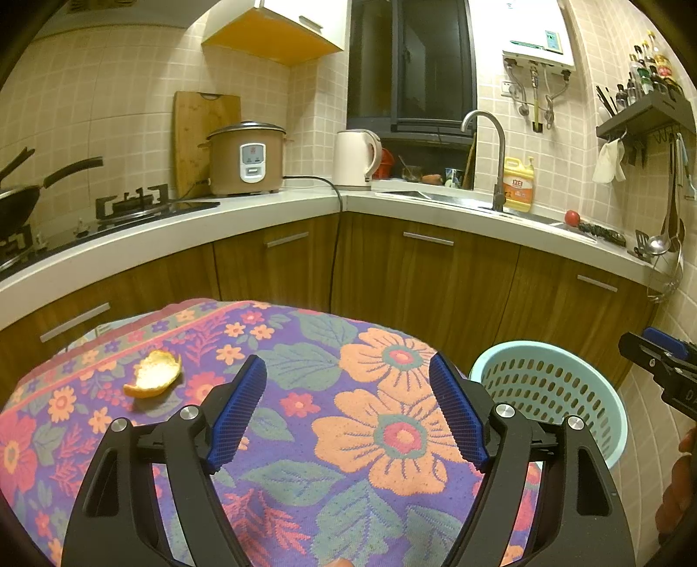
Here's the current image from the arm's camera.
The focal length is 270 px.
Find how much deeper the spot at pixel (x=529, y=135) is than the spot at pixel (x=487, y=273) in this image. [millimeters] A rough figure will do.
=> 187 mm
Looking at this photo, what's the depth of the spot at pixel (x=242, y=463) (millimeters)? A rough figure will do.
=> 146 mm
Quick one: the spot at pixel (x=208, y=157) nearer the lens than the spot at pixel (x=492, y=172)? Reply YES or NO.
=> YES
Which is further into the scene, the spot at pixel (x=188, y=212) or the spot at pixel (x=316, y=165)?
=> the spot at pixel (x=316, y=165)
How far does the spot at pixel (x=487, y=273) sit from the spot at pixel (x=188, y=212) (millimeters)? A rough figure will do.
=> 715 mm
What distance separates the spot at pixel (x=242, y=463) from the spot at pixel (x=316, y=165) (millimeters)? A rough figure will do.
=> 1257 mm
